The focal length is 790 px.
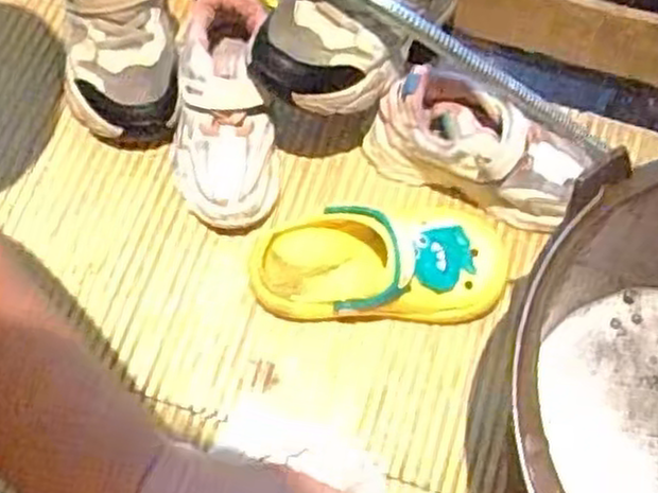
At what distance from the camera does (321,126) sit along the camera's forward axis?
1.920ft

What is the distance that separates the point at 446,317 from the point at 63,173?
30.5 cm

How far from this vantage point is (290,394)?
21.11 inches

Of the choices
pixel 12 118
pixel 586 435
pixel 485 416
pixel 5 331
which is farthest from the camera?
pixel 12 118

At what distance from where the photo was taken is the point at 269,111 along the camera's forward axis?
0.571 m

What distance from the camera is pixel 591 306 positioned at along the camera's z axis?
0.510 metres

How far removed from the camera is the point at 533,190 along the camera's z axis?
1.801 feet

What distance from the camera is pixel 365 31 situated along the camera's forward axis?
20.83 inches

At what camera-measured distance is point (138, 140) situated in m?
0.586

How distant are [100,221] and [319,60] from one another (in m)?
0.202

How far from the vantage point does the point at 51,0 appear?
2.071 ft

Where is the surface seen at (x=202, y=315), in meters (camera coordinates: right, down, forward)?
(-0.089, 0.048, 0.554)

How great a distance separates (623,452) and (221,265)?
29.5 centimetres

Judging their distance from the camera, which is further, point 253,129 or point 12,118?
point 12,118

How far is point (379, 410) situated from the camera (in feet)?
1.747

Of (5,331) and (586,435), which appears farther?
(586,435)

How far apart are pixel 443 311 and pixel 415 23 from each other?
191mm

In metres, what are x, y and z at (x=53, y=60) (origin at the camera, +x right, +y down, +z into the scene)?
(-0.218, -0.147, 0.624)

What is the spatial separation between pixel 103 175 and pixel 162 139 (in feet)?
0.178

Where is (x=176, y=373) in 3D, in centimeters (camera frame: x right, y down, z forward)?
(-10.3, 8.6, 53.2)

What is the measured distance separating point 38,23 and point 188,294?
0.261m

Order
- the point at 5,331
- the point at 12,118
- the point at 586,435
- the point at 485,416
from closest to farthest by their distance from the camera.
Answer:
the point at 5,331, the point at 586,435, the point at 485,416, the point at 12,118
